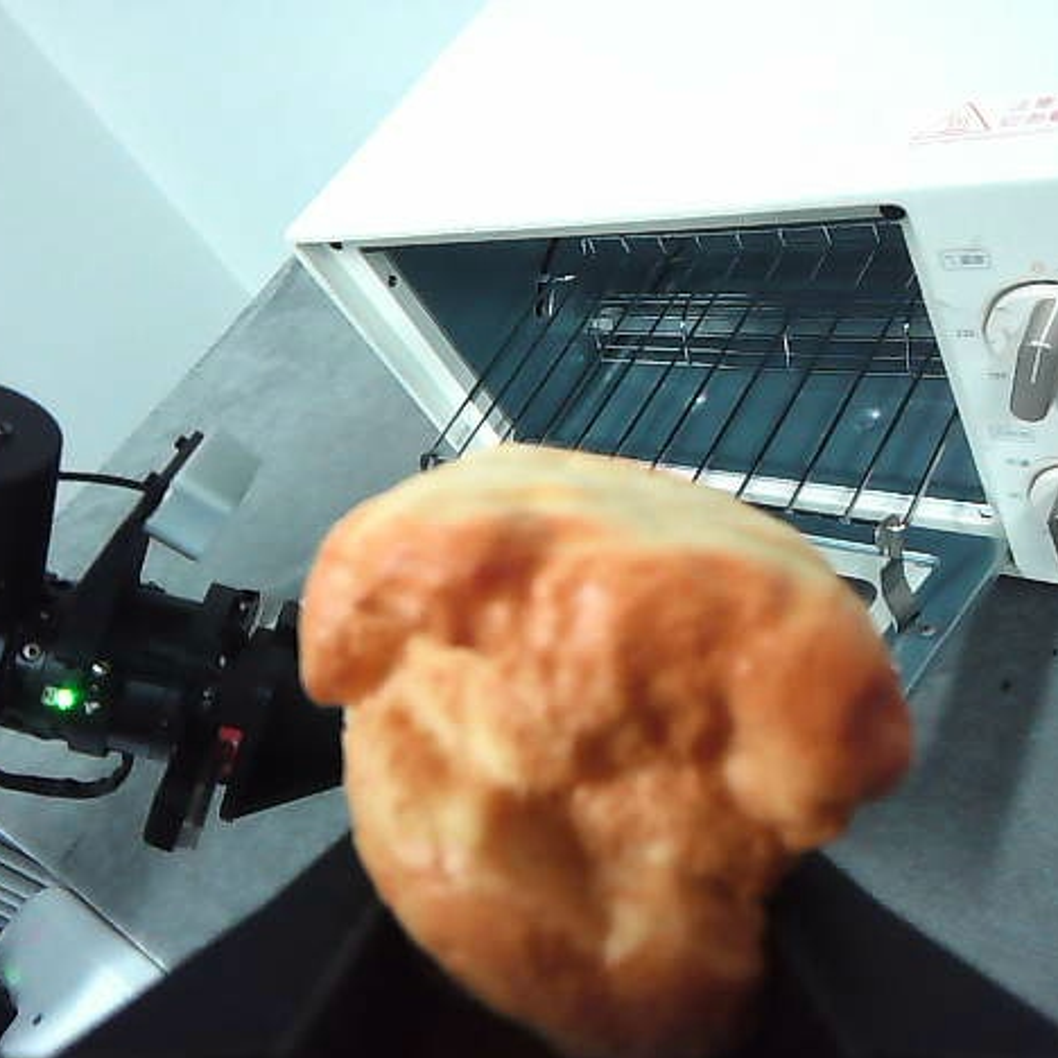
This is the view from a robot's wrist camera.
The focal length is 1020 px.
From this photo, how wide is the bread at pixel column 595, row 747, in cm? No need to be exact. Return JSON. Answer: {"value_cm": 5}
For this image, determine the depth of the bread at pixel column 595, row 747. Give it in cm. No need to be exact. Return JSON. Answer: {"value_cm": 7}
